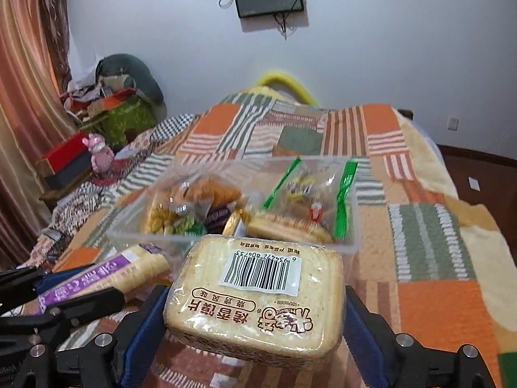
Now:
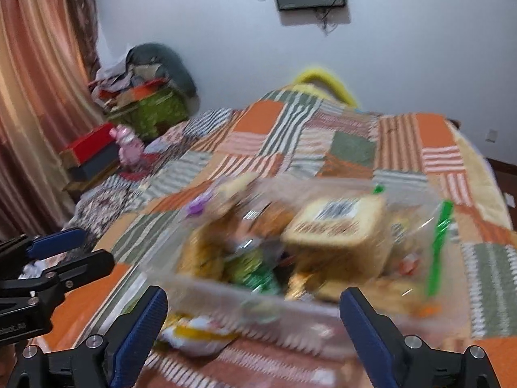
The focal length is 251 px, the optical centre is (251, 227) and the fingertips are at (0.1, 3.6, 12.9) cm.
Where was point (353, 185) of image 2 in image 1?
[282, 162]
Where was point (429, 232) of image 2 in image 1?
[334, 186]
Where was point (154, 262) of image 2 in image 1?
[119, 228]
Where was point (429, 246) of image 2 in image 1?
[334, 197]
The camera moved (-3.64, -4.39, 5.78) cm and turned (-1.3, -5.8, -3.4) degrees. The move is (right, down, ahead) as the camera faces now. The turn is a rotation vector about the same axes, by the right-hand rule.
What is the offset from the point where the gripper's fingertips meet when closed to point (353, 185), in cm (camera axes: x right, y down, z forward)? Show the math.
Match in image 1: (282, 162)
Lens distortion: too large to triangulate
Depth ≈ 24.0 cm
Right of the camera ≈ 10.5 cm
Down from the camera ≈ -4.2 cm
From the fingertips = (right, down, depth) − fingertips = (10.5, -4.2, 24.0) − (0.1, 3.6, 12.9) = (10.4, -7.8, 11.1) cm
Would the fingertips close on that exact spot? no
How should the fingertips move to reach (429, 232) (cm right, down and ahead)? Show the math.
Match in image 1: (334, 186)
Lens distortion: too large to triangulate
Depth ≈ 16.4 cm
Right of the camera ≈ 14.3 cm
Down from the camera ≈ 0.4 cm
From the fingertips = (right, down, depth) − fingertips = (14.3, 0.4, 16.4) − (0.1, 3.6, 12.9) = (14.2, -3.2, 3.5) cm
Would the fingertips close on that exact spot? no
